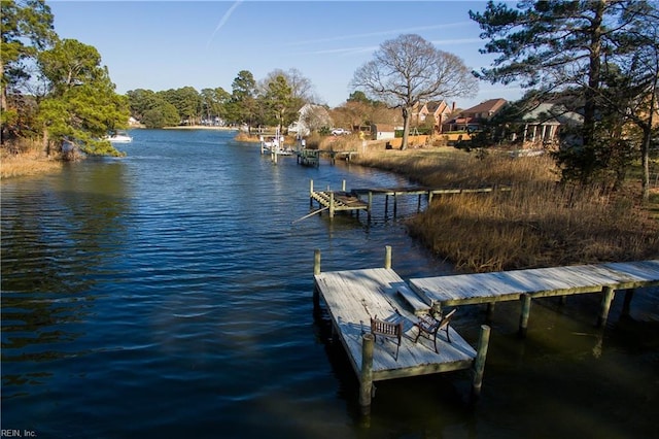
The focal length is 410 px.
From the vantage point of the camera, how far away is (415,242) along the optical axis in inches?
707

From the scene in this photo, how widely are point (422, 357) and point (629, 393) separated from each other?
439cm

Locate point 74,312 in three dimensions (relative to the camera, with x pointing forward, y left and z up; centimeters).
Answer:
(1097, 677, -247)

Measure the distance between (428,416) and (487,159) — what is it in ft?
80.0

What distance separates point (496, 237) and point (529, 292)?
503 centimetres

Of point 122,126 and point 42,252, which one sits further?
point 122,126

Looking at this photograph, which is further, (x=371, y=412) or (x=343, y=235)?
(x=343, y=235)

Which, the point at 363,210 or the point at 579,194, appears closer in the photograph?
the point at 579,194

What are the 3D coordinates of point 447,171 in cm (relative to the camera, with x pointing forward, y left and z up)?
(3172, -905, 368)

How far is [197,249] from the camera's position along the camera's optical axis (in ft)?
53.2

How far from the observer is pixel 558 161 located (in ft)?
66.8

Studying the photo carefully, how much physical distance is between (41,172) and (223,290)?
29.6m

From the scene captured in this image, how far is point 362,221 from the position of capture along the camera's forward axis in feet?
73.6

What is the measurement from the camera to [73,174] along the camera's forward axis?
112 feet

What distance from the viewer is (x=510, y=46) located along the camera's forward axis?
1944cm

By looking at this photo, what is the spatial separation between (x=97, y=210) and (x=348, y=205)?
1356cm

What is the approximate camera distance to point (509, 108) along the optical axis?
805 inches

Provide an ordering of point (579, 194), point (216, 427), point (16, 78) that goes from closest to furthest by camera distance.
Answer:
point (216, 427) → point (579, 194) → point (16, 78)

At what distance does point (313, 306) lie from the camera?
1161 cm

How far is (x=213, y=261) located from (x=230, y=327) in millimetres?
5091

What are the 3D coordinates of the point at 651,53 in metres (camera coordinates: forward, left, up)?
(16.62, -12.95, 6.69)

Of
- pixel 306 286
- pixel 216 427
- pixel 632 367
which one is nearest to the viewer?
pixel 216 427

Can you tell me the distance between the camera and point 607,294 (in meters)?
10.5
